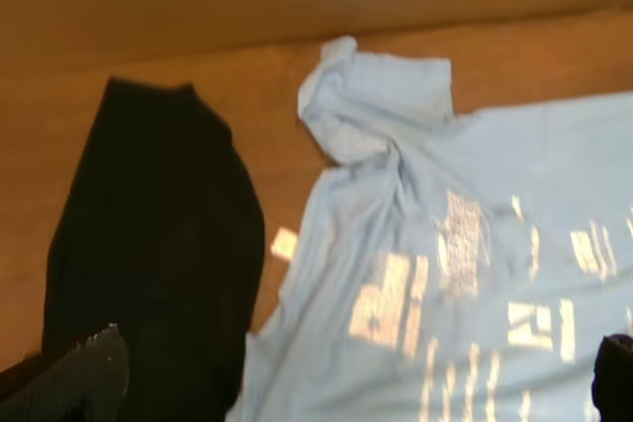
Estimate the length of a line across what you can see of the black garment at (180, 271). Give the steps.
Physical size ≈ 22.8 cm
Endpoints: (50, 247), (256, 286)
Size in the image = √((256 - 50)² + (286 - 247)²) = 210 px
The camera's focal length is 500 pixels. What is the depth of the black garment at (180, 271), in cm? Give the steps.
Depth = focal length × physical size / size in the image = 500 × 22.8 / 210 = 54.3 cm
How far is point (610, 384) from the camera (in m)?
0.09
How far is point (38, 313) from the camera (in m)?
0.51
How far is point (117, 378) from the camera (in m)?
0.09
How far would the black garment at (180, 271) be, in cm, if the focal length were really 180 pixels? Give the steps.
Depth = focal length × physical size / size in the image = 180 × 22.8 / 210 = 19.5 cm
